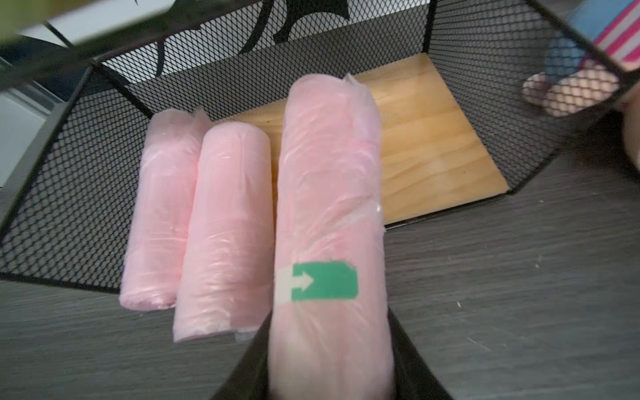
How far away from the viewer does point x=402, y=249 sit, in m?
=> 0.161 metres.
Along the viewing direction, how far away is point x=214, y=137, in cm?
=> 16.7 centimetres.
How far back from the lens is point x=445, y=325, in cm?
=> 13.7 centimetres.
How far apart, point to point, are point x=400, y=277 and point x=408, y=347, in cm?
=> 8.6 centimetres.
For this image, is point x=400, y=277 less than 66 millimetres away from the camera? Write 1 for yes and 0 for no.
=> 0
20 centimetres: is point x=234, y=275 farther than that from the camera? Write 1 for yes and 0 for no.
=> 0
